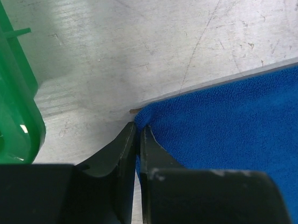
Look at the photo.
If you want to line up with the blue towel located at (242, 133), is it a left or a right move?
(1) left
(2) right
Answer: 2
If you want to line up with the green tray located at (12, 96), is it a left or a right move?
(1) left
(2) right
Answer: 1
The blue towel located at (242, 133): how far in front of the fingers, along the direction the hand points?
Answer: 0.3 in
